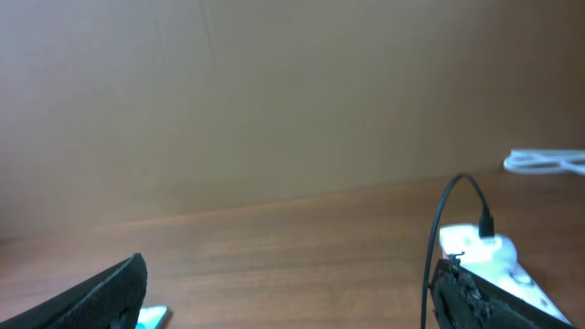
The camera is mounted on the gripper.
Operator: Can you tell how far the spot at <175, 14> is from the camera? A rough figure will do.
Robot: About 0.56 meters.
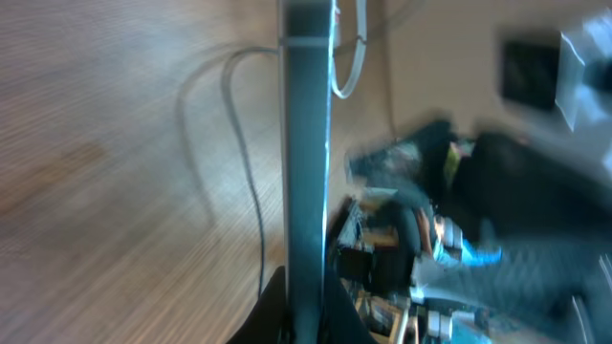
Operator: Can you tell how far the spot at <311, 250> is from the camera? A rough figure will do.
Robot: About 0.07 meters.
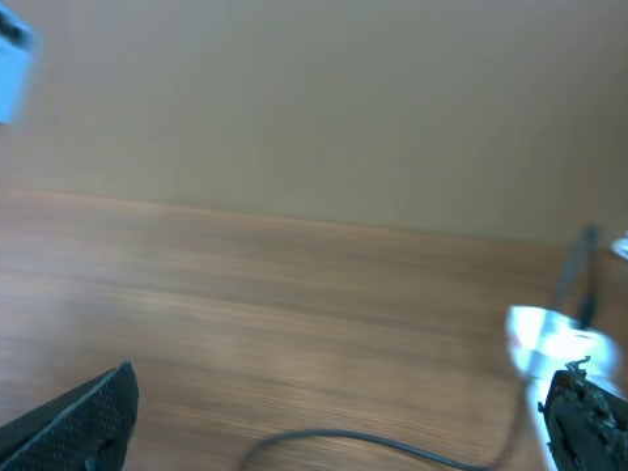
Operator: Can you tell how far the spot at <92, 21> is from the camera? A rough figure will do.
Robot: About 0.59 meters.
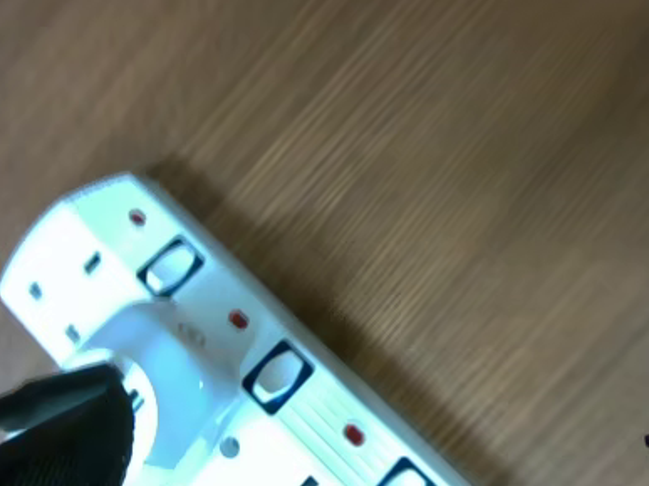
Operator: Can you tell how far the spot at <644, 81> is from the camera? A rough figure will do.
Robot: About 0.17 meters.
